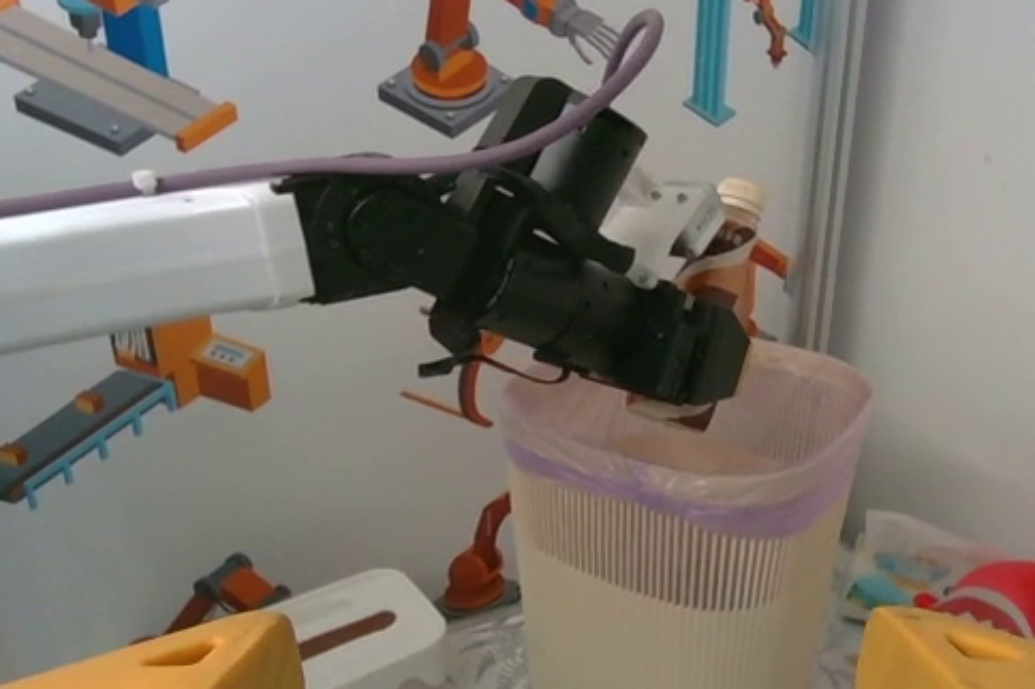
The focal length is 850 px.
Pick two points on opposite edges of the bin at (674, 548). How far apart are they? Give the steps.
Real size ≈ 22.3 cm
Edges: (525, 602), (833, 567)
Size in pixels = √((833 − 525)² + (602 − 567)²) = 310 px
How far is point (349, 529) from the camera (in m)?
0.825
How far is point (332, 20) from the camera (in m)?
0.673
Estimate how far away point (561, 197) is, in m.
0.407
